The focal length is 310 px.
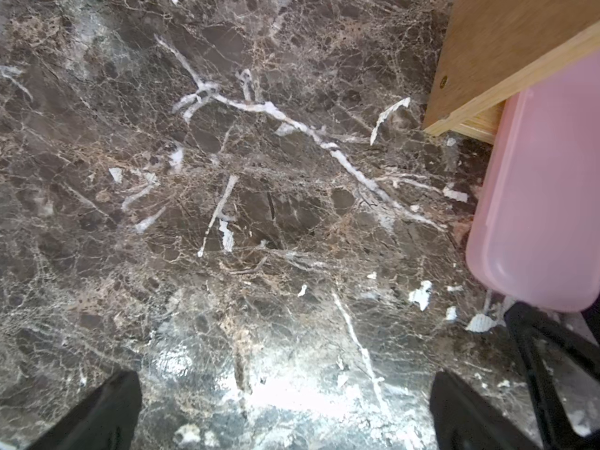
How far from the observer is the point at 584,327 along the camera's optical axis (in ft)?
0.721

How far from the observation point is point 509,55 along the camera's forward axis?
149mm

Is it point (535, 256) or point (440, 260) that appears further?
point (440, 260)

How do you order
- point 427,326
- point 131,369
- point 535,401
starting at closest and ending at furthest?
1. point 535,401
2. point 131,369
3. point 427,326

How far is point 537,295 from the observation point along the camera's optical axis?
0.603ft

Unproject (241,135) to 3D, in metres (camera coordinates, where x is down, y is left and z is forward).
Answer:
(-0.057, 0.040, 0.207)

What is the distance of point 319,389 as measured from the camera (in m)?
0.211

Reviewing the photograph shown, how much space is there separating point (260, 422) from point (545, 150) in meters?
0.231

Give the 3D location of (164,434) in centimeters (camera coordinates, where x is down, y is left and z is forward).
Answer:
(12.4, 8.7, 19.9)

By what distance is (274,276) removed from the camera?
0.684ft

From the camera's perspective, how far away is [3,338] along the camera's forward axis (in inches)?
7.41

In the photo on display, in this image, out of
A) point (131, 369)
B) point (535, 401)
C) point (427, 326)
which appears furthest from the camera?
point (427, 326)

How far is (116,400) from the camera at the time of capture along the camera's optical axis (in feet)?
0.268

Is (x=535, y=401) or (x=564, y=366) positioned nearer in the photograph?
(x=535, y=401)

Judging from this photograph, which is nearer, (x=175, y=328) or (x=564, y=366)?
(x=175, y=328)

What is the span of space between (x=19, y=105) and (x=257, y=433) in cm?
25.2

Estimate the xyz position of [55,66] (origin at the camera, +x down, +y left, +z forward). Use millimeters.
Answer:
(-98, 162, 193)

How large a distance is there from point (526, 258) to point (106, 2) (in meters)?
0.302

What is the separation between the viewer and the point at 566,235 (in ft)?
0.604

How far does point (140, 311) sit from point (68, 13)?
0.191 meters

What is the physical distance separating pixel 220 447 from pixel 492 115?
0.264 meters

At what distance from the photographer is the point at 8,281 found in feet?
0.619

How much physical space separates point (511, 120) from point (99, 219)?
10.21 inches
